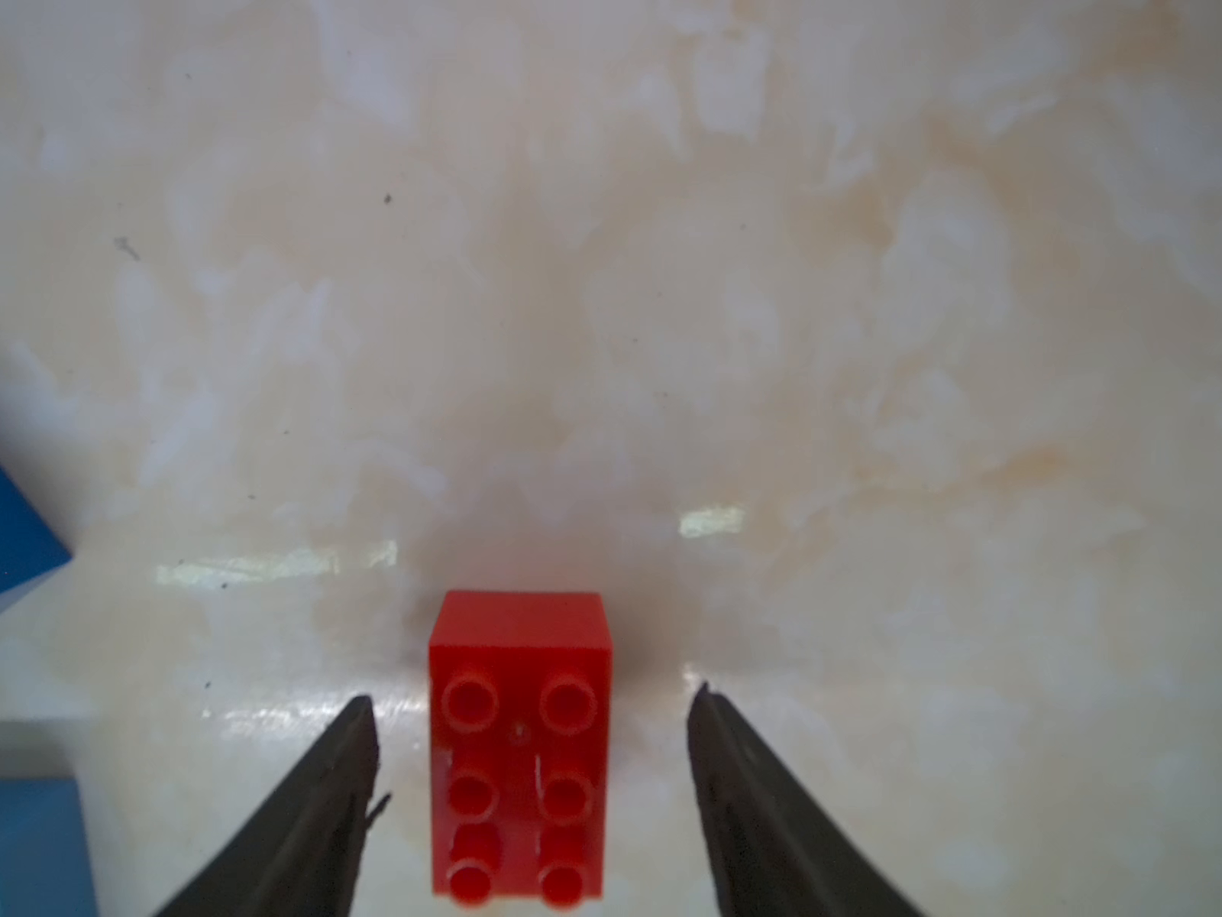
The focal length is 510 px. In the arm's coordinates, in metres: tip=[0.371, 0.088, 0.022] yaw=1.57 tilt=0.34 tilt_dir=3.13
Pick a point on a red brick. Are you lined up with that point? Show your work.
Red brick: pixel (518, 746)
Where the gripper would land: (542, 737)
Error right in the picture ~ -0.004 m
Error up in the picture ~ 0.007 m
Picture right, in the arm's axes = (cos(yaw), sin(yaw)) = (cos(1.57), sin(1.57)) = (0.001, 1.000)
Picture up, in the arm's axes = (-sin(yaw), cos(yaw)) = (-1.000, 0.001)
Move = error right * picture right + error up * picture up = -0.004 * (0.001, 1.000) + 0.007 * (-1.000, 0.001) = (-0.007, -0.004) m
New position = tip + move = (0.371, 0.088) + (-0.007, -0.004) = (0.364, 0.084) m
Length of the move = sqrt((-0.007)**2 + (-0.004)**2) = 0.008 m
Lined up (within 0.02 m)? 0.008 < 0.02, so yes
